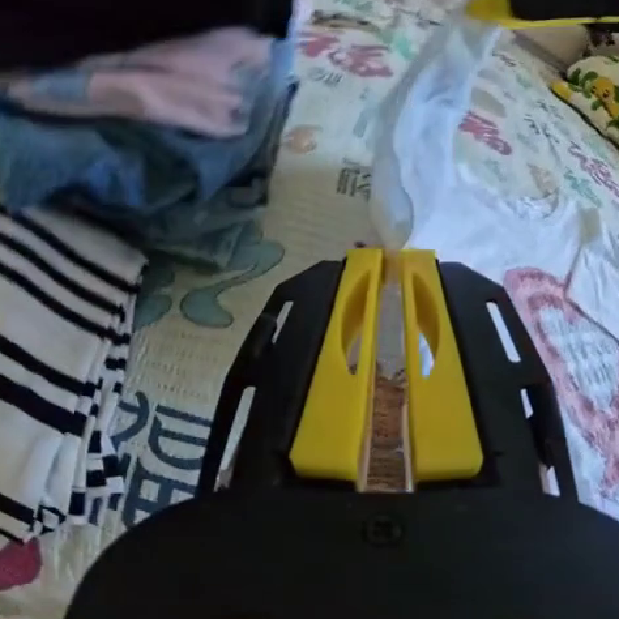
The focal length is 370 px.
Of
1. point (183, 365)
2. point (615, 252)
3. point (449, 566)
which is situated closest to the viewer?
point (449, 566)

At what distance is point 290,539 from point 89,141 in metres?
0.18

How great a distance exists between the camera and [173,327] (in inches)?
8.88

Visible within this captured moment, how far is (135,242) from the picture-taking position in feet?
0.73

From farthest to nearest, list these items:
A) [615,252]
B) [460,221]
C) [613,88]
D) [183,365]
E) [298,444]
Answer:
1. [613,88]
2. [615,252]
3. [460,221]
4. [183,365]
5. [298,444]

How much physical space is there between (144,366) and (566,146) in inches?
31.08

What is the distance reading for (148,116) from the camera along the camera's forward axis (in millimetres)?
146

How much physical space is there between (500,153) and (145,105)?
496 millimetres

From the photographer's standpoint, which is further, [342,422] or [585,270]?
[585,270]

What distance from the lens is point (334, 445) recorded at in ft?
0.23

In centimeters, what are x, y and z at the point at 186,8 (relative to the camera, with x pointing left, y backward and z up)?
(6.2, -12.3, 12.5)

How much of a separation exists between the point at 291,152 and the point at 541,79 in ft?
3.59

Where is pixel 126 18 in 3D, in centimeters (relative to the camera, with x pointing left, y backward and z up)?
(9.0, -12.1, 12.0)

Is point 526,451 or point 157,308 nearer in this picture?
point 526,451

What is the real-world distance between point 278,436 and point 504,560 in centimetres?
4.6

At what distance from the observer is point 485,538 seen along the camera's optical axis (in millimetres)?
46

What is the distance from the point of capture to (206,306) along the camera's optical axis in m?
0.24

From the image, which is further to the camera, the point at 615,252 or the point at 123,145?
the point at 615,252

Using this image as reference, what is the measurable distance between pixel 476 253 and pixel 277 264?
0.612 ft

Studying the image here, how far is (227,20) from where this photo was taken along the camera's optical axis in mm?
131

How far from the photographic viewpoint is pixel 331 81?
1.393 feet

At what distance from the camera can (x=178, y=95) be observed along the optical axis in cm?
14.3

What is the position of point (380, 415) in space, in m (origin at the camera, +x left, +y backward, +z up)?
(-0.043, -0.228, -0.068)
